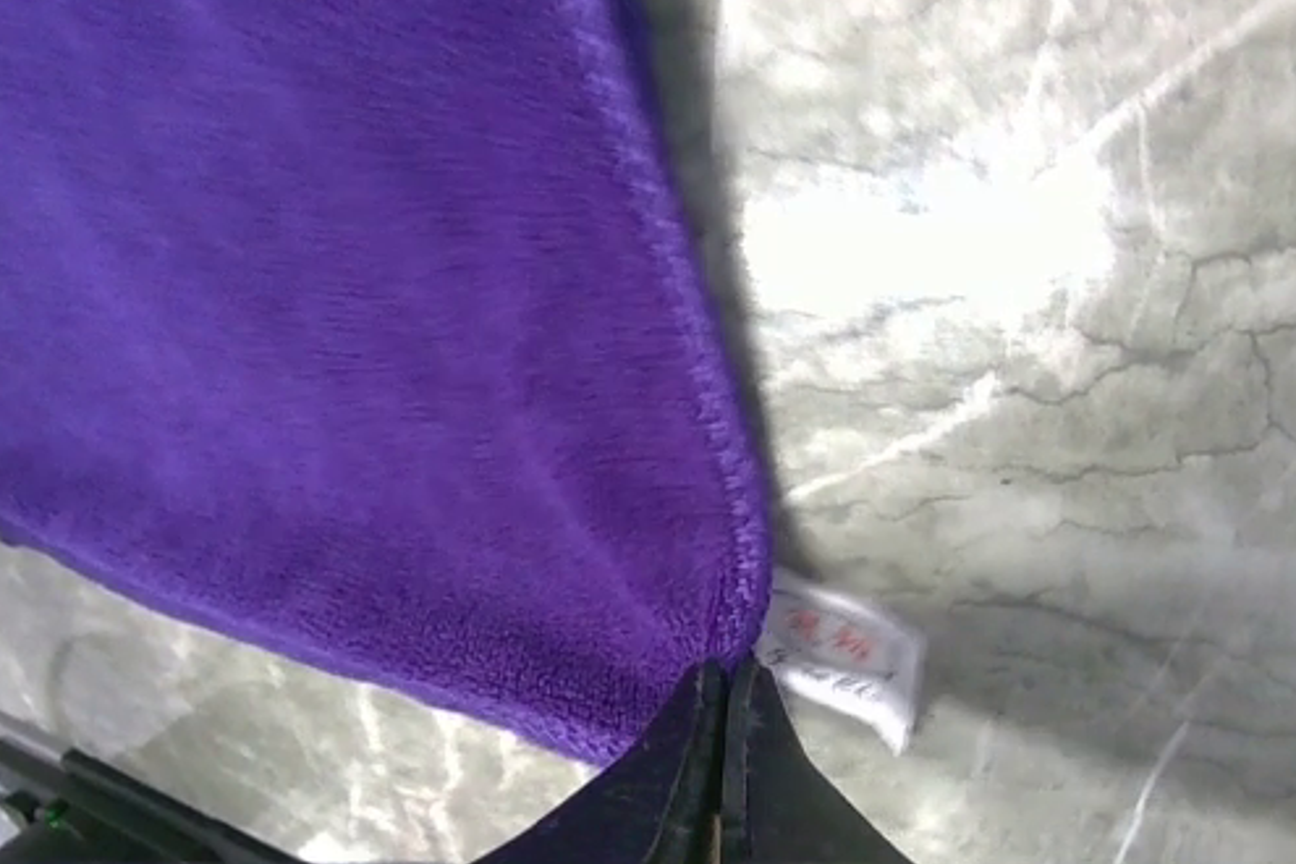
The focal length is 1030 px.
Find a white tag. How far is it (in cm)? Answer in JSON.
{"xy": [841, 653], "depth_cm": 15.4}
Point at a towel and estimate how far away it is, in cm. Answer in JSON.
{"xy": [312, 331], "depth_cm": 17.2}
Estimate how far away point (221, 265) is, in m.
0.175
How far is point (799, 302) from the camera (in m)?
0.125
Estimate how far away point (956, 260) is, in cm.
11.1
